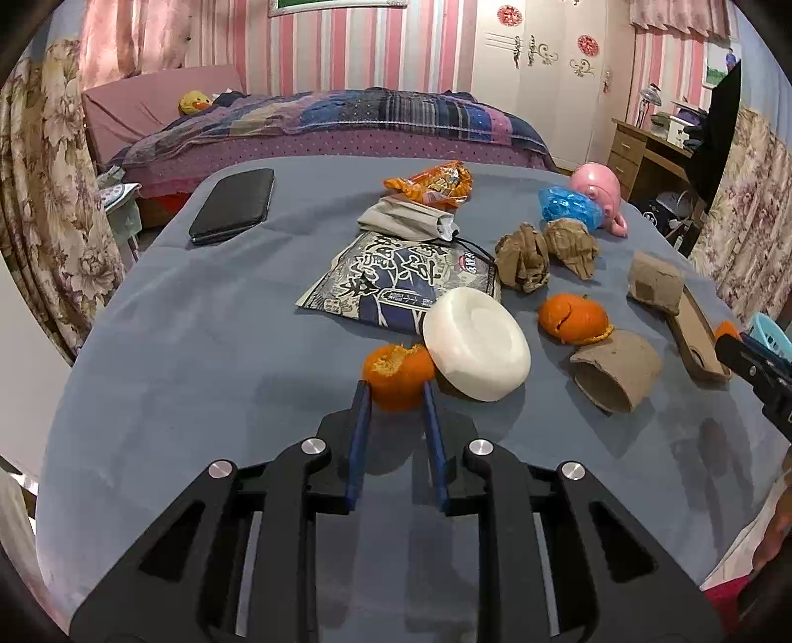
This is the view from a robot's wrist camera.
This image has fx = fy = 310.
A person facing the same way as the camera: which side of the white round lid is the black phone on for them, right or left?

Left.

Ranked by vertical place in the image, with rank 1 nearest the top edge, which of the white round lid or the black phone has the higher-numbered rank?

The white round lid.

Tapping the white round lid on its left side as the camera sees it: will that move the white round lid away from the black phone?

Yes.

